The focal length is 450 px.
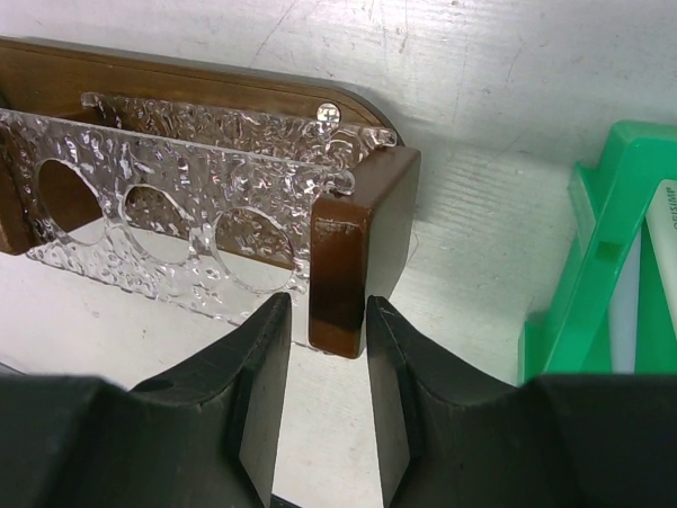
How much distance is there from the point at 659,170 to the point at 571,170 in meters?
0.083

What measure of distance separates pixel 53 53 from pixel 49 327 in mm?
285

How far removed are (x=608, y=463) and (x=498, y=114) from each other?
196 millimetres

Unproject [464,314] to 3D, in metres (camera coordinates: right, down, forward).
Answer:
(0.072, 0.035, 0.255)

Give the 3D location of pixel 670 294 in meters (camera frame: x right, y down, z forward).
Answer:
(0.139, 0.017, 0.184)

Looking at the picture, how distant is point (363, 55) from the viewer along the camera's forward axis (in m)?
0.210

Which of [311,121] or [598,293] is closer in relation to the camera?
[598,293]

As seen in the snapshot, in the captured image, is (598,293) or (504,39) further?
(504,39)

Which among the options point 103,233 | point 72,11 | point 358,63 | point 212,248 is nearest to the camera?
point 212,248

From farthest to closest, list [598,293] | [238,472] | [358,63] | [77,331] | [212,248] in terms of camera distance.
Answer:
[77,331] → [358,63] → [212,248] → [598,293] → [238,472]

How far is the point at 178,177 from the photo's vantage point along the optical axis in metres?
0.160

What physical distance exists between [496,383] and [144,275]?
0.160 metres

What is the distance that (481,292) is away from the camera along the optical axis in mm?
245

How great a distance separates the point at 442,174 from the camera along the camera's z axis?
223 millimetres

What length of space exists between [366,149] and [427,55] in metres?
0.052

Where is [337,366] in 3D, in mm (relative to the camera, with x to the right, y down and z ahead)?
(-1, 78, 310)

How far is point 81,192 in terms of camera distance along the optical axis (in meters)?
0.209

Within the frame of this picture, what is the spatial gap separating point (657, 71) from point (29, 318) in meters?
0.517

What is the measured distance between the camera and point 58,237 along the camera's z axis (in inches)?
8.03

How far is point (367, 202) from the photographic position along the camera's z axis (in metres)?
0.136

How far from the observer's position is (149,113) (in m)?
0.229

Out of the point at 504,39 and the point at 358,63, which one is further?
the point at 358,63

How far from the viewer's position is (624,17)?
17.0 centimetres
